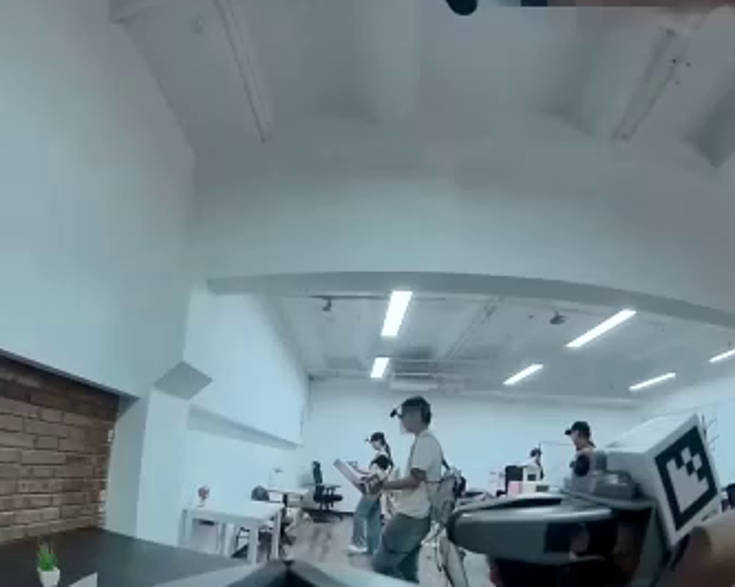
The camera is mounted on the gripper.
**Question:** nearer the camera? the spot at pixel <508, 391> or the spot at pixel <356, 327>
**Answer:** The spot at pixel <356, 327>.

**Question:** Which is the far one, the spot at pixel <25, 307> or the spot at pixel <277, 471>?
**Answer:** The spot at pixel <277, 471>.

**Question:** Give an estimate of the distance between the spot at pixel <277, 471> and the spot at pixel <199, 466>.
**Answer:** 2.39 m.

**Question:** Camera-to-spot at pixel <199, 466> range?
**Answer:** 2.09 m.

